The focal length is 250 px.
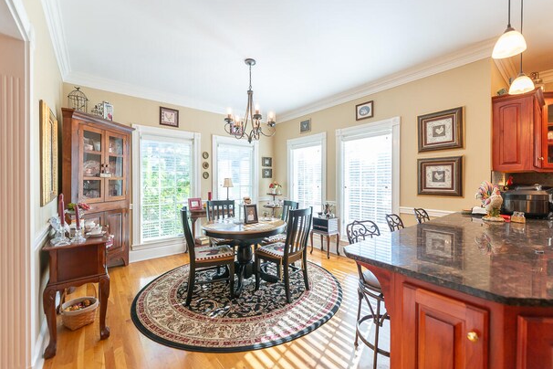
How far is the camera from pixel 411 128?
3.43 m

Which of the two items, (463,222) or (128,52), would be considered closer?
(463,222)

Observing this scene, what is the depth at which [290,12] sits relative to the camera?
224cm

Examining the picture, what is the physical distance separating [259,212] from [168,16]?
13.3 feet

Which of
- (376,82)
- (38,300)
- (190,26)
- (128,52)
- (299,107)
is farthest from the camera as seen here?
(299,107)

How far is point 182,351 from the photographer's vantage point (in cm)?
193

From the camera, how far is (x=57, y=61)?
2.90m

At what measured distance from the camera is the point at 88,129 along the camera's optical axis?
3108mm

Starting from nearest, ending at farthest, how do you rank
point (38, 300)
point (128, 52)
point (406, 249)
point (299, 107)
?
point (406, 249) < point (38, 300) < point (128, 52) < point (299, 107)

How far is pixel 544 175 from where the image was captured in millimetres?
3152

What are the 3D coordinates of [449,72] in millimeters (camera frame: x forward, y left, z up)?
(3071, -2146, 1385)

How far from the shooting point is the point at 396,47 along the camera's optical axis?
2849 mm

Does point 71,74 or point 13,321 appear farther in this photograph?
point 71,74

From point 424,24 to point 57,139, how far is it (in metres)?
4.16

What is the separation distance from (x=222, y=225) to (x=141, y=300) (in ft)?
3.84

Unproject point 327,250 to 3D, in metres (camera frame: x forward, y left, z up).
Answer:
(4.39, -0.90, -1.18)

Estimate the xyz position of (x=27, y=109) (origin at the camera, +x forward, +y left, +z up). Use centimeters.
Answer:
(155, 157, 47)

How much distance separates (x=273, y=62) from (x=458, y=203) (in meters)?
2.89

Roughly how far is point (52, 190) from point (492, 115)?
4.72 metres

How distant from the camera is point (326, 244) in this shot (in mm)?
4618

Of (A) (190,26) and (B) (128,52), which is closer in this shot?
(A) (190,26)

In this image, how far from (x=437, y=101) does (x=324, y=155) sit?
1.94 meters

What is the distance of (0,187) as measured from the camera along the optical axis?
1.47m
